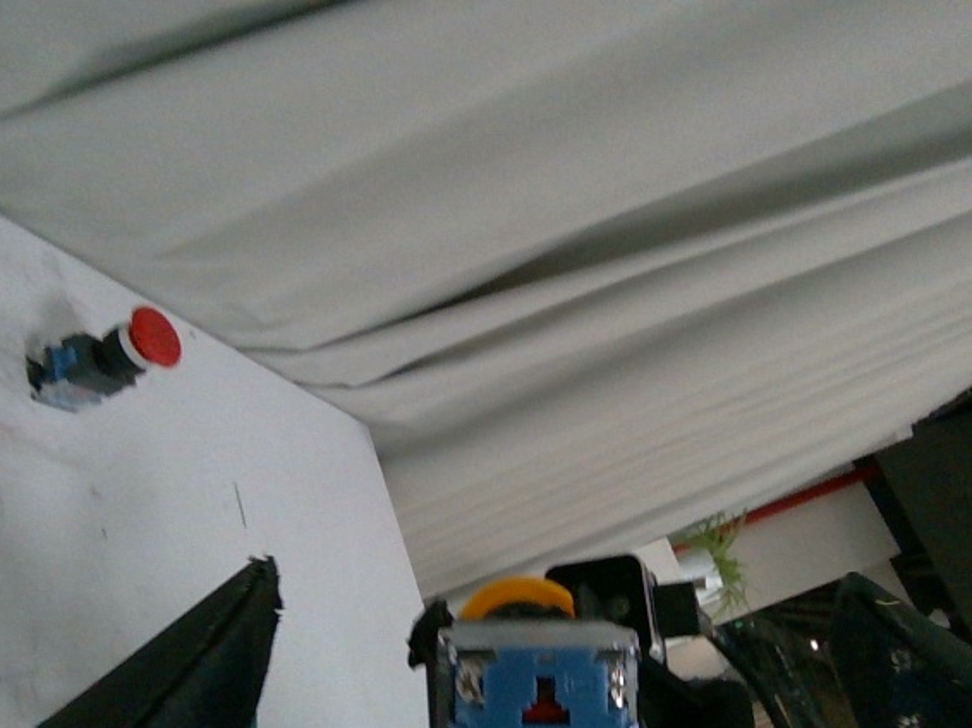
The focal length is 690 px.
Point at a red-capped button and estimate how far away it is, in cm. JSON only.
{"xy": [155, 339], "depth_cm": 38.7}
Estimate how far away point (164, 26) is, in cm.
30.9
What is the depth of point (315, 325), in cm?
62.3
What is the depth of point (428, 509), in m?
1.038
